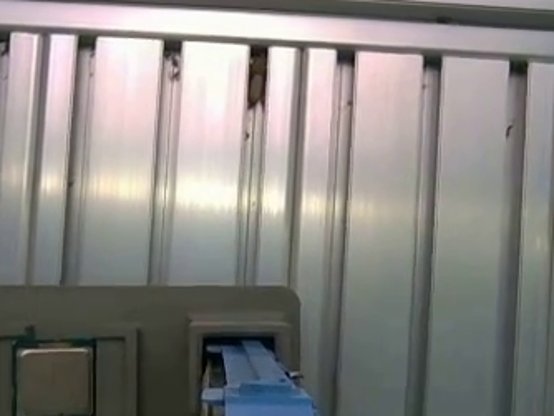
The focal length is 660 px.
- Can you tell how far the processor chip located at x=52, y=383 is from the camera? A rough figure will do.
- The processor chip located at x=52, y=383 sits about 0.27m away.
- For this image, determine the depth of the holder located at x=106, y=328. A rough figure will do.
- Close to 0.28m.
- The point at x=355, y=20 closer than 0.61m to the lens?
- yes
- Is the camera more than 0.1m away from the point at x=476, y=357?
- yes
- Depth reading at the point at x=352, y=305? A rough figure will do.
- Approximately 0.30m.
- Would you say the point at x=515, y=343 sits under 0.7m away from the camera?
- yes
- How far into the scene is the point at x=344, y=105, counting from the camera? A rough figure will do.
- Approximately 0.31m.
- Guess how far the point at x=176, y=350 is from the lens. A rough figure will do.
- Roughly 0.28m from the viewpoint.
